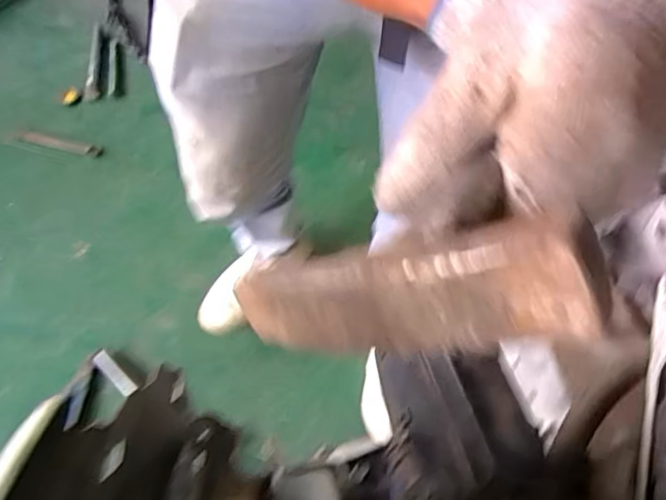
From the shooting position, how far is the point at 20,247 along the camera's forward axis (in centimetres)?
123.5

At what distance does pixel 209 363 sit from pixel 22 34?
127.3cm

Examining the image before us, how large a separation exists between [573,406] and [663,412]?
85 millimetres

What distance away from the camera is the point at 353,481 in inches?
15.50

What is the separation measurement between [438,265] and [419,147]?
3.78 inches

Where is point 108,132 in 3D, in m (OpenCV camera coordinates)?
(-0.588, -0.307, 1.433)

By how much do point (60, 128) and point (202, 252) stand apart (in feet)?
2.025

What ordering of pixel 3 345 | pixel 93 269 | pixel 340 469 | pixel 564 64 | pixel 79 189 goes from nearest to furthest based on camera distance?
pixel 564 64 < pixel 340 469 < pixel 3 345 < pixel 93 269 < pixel 79 189

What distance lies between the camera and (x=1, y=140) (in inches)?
56.32

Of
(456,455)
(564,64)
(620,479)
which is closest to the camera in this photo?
(564,64)

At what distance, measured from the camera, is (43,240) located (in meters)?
1.248

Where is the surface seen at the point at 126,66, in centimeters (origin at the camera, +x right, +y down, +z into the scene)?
(-59.6, -53.0, 157.8)

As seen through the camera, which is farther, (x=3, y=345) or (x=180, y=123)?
(x=3, y=345)

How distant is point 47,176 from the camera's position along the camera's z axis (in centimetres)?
137.3

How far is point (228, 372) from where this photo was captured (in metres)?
1.060

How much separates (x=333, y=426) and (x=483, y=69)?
0.880 meters

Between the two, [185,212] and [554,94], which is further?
[185,212]

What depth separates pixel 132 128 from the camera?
4.700 ft

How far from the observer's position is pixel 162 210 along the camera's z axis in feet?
4.219

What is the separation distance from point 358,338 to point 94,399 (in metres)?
1.025

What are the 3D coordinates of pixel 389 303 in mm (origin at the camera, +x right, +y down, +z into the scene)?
(12, 12, 120)

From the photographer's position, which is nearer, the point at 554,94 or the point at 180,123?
the point at 554,94

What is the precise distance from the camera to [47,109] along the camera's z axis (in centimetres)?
150.0
